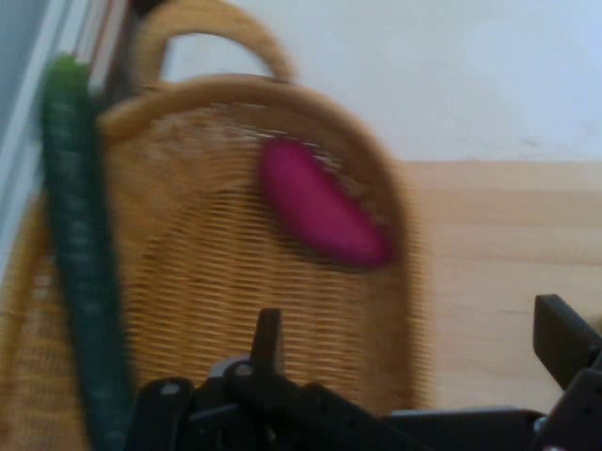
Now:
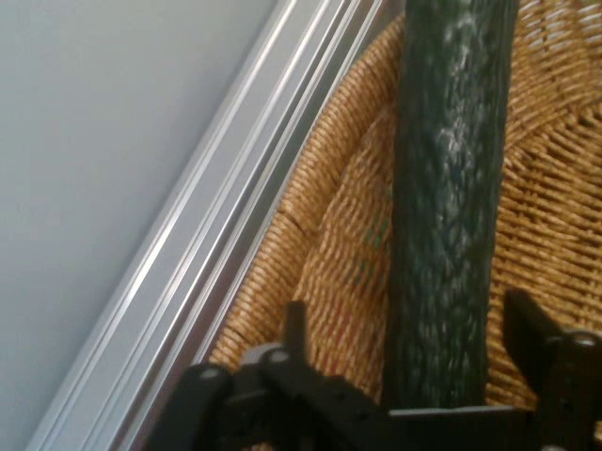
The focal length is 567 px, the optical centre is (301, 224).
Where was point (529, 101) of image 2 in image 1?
[145, 200]
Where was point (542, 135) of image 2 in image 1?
[157, 219]
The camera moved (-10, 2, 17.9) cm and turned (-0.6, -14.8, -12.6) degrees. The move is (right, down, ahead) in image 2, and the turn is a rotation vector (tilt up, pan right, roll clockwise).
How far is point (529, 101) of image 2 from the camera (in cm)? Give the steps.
Match in image 1: (145, 200)
Lens distortion: small
Without the rotation = (145, 200) rotated by (0.6, 14.8, 12.6) degrees = (303, 178)
Disparity in x = 303 − 529 = -226 px
Pixels from centre = 303 − 301 = 2 px
Depth = (focal length × move right − pixels from centre × move ahead) ÷ disparity = (567 × (-10) − 2 × 17.9) ÷ (-226) = (-5670 − 35.8) ÷ (-226) = -5705.8 ÷ (-226) = 25.2 cm
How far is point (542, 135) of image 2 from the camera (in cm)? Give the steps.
Match in image 1: (157, 219)
Lens distortion: small
Without the rotation = (157, 219) rotated by (0.6, 14.8, 12.6) degrees = (310, 199)
Disparity in x = 310 − 542 = -232 px
Pixels from centre = 310 − 301 = 9 px
Depth = (focal length × move right − pixels from centre × move ahead) ÷ disparity = (567 × (-10) − 9 × 17.9) ÷ (-232) = (-5670 − 161.1) ÷ (-232) = -5831.1 ÷ (-232) = 25.1 cm
